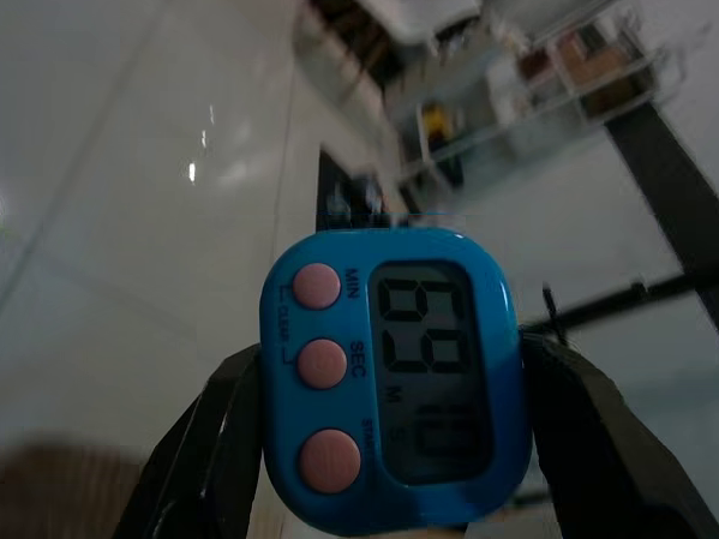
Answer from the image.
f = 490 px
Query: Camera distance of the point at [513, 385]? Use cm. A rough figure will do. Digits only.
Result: 9
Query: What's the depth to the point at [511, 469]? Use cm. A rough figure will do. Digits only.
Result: 9
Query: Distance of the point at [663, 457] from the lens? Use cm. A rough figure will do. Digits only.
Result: 7
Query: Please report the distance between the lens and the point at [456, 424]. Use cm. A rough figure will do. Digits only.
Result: 9
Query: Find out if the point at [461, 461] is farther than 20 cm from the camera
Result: No
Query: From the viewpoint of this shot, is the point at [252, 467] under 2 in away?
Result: No
